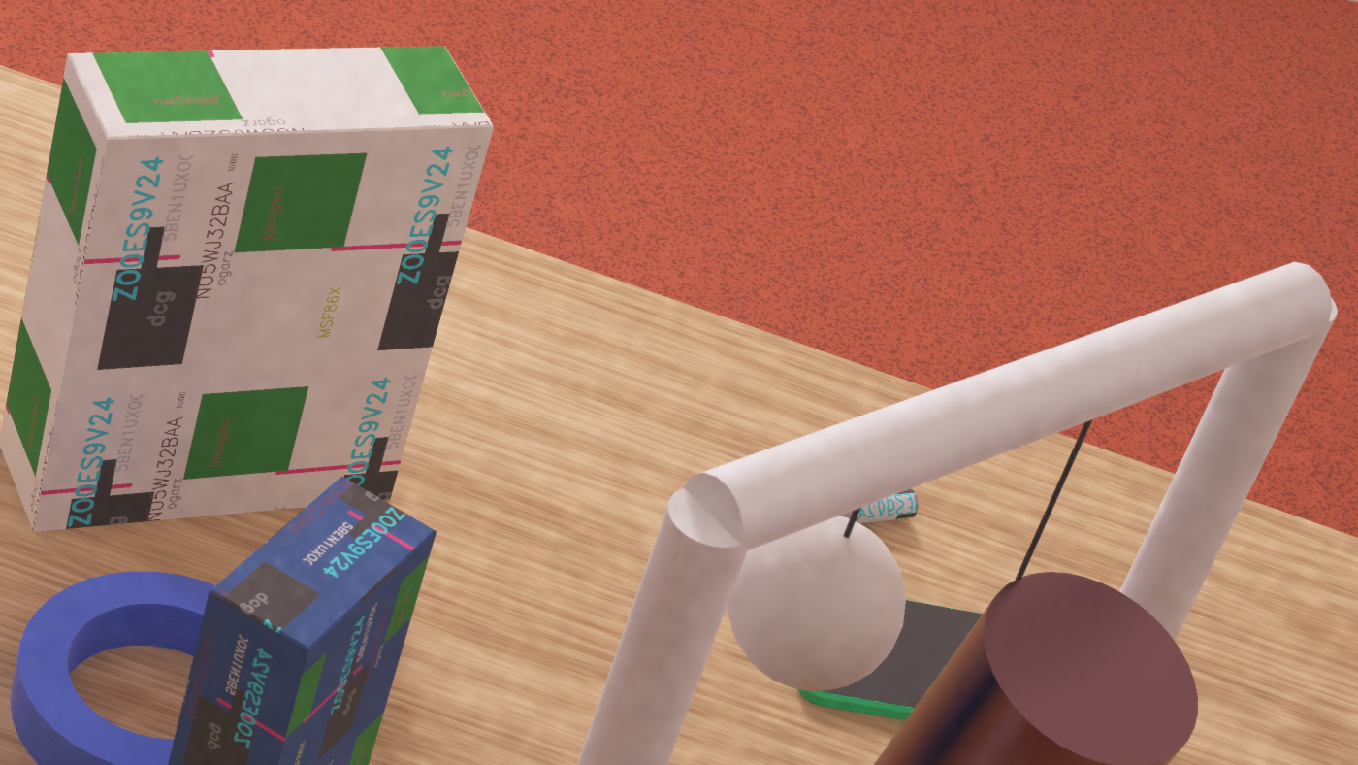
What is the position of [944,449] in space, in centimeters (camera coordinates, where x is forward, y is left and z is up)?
(97.8, -8.2, -2.0)

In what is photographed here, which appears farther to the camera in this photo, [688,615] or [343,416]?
[343,416]

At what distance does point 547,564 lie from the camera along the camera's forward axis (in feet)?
4.664

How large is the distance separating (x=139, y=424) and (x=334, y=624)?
0.270m

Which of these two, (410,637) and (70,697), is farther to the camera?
(410,637)

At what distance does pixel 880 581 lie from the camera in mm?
995

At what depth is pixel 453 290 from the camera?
61.41 inches

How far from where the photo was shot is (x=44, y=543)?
1.347 metres

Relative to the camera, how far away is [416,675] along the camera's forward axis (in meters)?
1.345

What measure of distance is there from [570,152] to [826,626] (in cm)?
222.6

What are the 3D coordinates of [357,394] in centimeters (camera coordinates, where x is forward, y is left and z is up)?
(137.4, 13.9, -0.5)

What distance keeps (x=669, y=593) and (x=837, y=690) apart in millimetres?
469

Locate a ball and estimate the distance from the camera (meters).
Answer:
[819,606], 0.986 meters

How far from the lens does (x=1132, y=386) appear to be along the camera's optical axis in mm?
1036

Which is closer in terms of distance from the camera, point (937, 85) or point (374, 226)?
point (374, 226)

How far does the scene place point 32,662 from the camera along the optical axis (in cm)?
125.8

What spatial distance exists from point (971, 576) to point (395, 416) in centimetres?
29.1

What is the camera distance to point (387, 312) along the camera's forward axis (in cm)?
134.8
